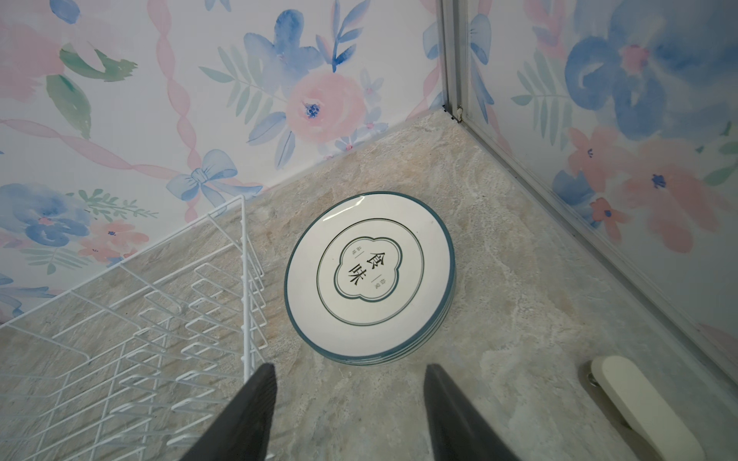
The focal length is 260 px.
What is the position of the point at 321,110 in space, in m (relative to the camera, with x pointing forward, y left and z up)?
(0.475, 0.051, 0.207)

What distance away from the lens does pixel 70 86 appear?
14.72 inches

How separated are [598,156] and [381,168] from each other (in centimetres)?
27.0

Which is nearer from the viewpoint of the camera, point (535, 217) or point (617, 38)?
point (617, 38)

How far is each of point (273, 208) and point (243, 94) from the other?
0.186m

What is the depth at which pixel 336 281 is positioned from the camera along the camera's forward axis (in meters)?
0.315

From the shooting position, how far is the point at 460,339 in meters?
0.261

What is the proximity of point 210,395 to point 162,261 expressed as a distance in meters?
0.318

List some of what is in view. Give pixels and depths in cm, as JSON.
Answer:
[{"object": "top plate", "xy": [369, 275], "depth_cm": 30.2}]

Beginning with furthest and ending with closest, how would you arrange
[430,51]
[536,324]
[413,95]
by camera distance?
1. [413,95]
2. [430,51]
3. [536,324]

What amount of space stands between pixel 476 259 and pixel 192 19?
1.563 feet

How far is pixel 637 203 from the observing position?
0.248 m

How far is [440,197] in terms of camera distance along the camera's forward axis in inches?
14.39

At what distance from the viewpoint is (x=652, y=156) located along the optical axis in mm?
220

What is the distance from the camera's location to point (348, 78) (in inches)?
17.66

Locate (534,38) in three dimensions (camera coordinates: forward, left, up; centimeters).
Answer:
(29.1, -21.0, 20.3)

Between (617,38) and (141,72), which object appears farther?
(141,72)

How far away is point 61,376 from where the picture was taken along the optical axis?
0.443 meters
